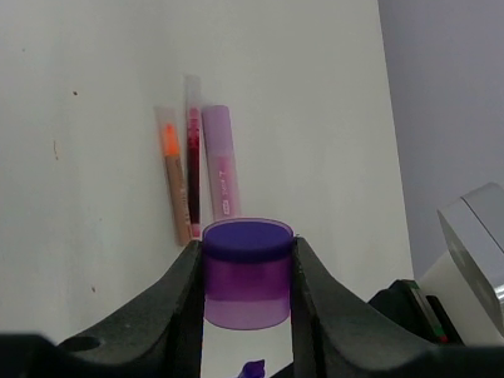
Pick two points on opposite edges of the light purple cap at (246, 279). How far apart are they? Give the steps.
True size: about 3.3 cm
Edge pixels: (243, 329), (250, 218)
Apparent size = sqrt((250 - 243)^2 + (329 - 218)^2) = 111 px
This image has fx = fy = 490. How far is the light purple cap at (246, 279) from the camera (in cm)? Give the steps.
Depth = focal length * true size / apparent size = 490 * 3.3 / 111 = 14.6 cm
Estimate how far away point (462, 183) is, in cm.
77.6
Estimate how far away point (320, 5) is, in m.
0.639
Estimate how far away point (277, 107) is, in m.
0.534
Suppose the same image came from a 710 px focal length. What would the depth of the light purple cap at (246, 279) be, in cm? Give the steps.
Depth = focal length * true size / apparent size = 710 * 3.3 / 111 = 21.1 cm
